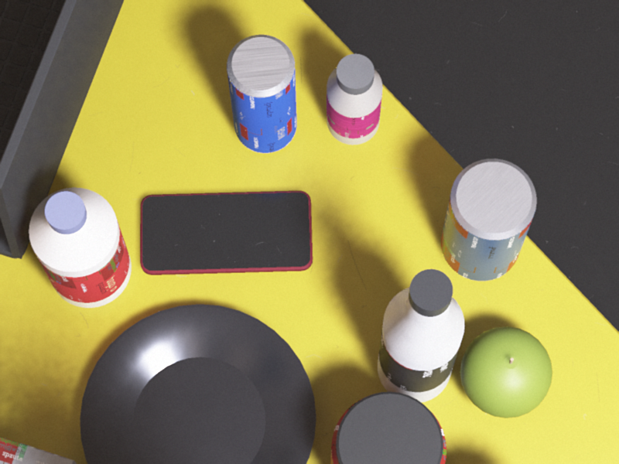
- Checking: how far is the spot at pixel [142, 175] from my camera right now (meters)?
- Around 1.49 m
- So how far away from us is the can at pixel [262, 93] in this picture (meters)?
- Around 1.37 m
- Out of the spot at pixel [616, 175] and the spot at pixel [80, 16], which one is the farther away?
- The spot at pixel [616, 175]
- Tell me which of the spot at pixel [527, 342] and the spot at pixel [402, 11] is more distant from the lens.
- The spot at pixel [402, 11]
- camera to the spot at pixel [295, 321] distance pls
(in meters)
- Around 1.45 m
